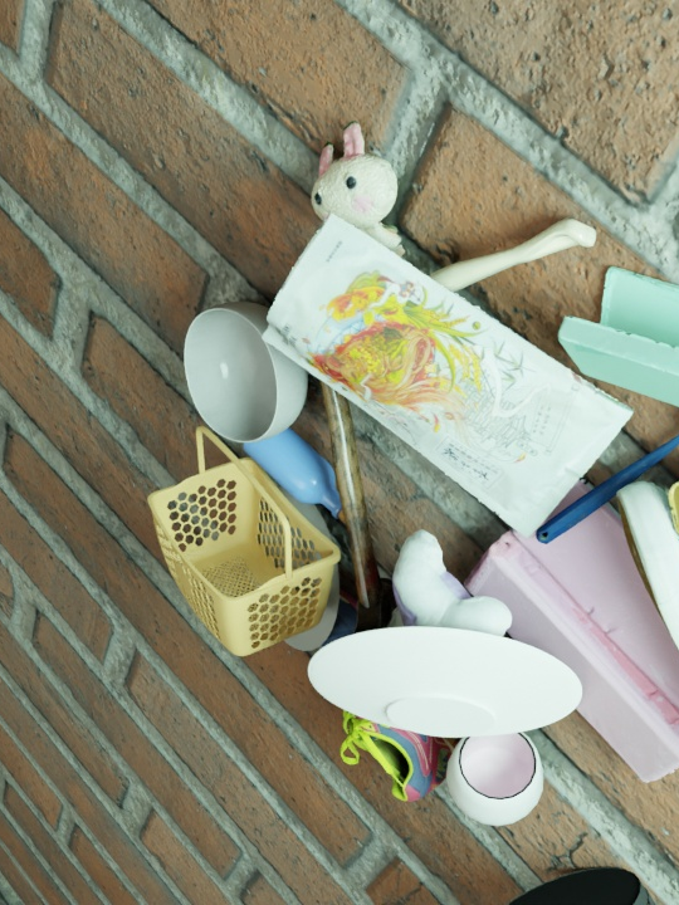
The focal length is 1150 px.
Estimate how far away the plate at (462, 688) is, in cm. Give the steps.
Edges: (308, 672), (581, 691)
Actual span: about 22.9 cm
Apparent span = sqrt((581 - 308)^2 + (691 - 672)^2) = 274 px
Distance from the camera = focal length * actual span / apparent span = 1150 * 22.9 / 274 = 96.1 cm
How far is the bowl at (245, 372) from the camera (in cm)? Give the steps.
Edges: (245, 302), (245, 443)
Actual span: about 13.3 cm
Apparent span = 443 - 302 = 141 px
Distance from the camera = focal length * actual span / apparent span = 1150 * 13.3 / 141 = 108.5 cm
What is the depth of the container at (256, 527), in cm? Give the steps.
Edges: (174, 485), (314, 628)
Actual span: about 19.3 cm
Apparent span = sqrt((314 - 174)^2 + (628 - 485)^2) = 200 px
Distance from the camera = focal length * actual span / apparent span = 1150 * 19.3 / 200 = 111.0 cm
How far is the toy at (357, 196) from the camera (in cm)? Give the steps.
Edges: (352, 122), (402, 255)
Actual span: about 11.4 cm
Apparent span = sqrt((402 - 352)^2 + (255 - 122)^2) = 142 px
Distance from the camera = focal length * actual span / apparent span = 1150 * 11.4 / 142 = 92.3 cm
